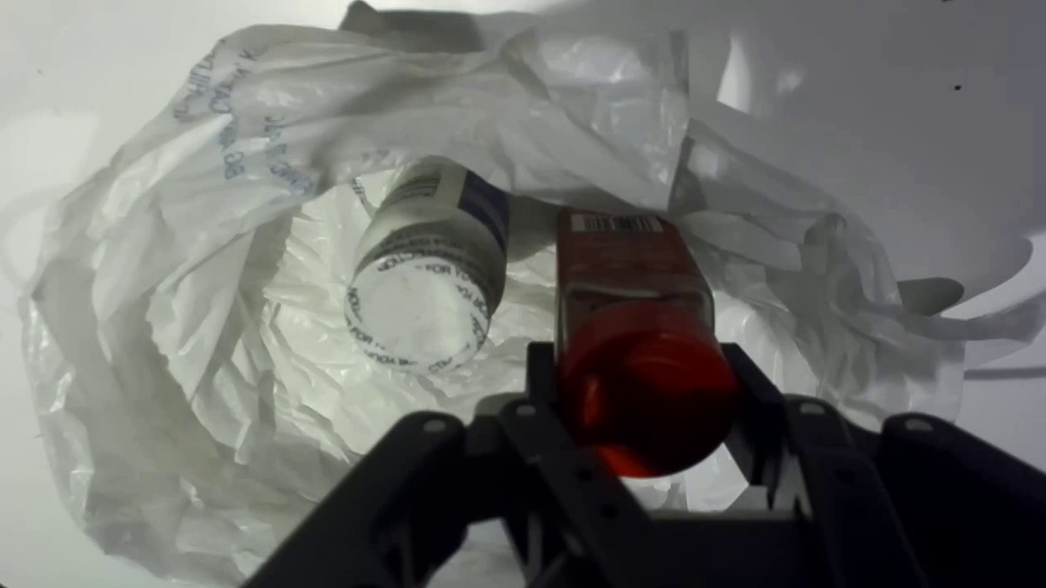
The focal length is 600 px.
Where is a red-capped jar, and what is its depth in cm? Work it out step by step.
Location: (638, 327)
Edges: (556, 343), (717, 343)
Size in pixels = 717 - 556 = 161 px
Real size ~ 4.0 cm
Distance from the camera = focal length * real size / size in pixels = 600 * 4.0 / 161 = 14.9 cm
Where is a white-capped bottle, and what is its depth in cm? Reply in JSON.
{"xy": [421, 294], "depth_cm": 16.1}
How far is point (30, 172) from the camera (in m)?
0.24
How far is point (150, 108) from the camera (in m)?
0.23
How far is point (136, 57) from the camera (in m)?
0.22
